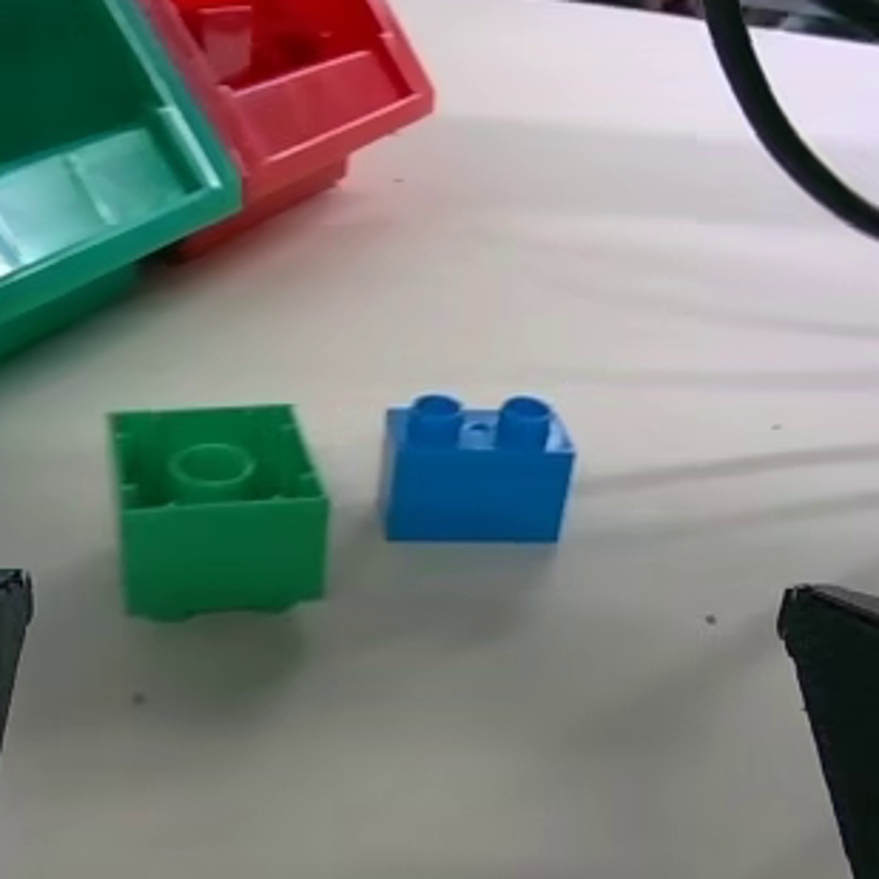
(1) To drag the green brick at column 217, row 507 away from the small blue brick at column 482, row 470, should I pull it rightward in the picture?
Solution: No.
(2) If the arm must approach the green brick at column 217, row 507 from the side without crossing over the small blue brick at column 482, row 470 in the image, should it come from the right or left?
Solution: Left.
